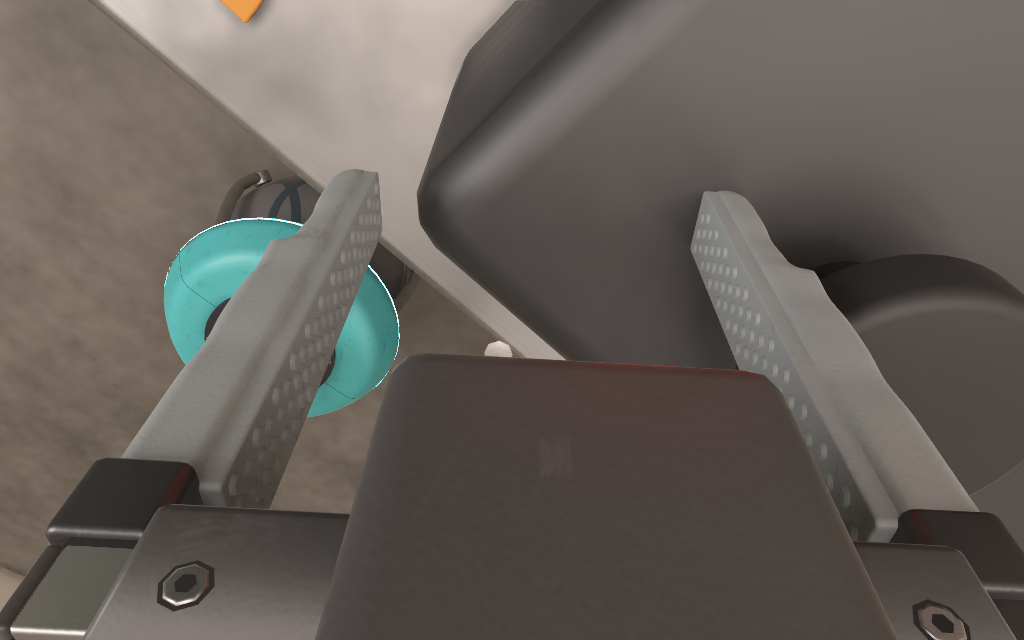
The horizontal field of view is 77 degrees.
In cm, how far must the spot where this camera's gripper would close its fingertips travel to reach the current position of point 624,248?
2.5

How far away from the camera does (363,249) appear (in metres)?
0.149

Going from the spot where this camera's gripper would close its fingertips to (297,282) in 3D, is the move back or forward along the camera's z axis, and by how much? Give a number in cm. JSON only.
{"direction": "back", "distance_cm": 5.0}

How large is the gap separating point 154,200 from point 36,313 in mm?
443

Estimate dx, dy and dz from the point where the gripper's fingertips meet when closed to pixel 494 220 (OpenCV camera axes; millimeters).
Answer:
(-11, 2, 2)

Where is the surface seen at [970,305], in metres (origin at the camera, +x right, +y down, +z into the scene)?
(0.091, -0.003, 0.128)

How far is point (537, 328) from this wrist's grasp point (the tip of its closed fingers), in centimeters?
4.0

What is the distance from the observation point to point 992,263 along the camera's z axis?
0.173 m

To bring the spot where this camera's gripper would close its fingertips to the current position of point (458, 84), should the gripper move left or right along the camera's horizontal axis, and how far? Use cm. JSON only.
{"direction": "left", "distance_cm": 2.7}

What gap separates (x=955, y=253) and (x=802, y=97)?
0.064 meters

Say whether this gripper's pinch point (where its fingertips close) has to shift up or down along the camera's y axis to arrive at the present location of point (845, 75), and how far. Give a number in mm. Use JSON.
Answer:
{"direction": "up", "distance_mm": 27}

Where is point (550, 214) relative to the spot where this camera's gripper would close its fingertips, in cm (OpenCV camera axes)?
(0.3, 0.1, 0.1)

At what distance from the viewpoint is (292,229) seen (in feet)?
3.037

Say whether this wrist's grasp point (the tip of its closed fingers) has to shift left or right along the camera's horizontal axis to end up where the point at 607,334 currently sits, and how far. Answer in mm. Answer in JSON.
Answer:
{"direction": "right", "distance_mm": 21}

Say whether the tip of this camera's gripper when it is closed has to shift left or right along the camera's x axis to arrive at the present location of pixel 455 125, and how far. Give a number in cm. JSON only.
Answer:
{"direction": "left", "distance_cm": 2.4}

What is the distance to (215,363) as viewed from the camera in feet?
0.319

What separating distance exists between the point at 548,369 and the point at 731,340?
0.314ft

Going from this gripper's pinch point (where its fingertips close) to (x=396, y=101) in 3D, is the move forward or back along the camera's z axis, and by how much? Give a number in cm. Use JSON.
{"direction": "forward", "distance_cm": 16.3}

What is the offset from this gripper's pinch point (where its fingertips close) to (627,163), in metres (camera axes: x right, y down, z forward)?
(0.021, -0.011, -0.007)

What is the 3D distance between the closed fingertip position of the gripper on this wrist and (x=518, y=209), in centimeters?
0.5
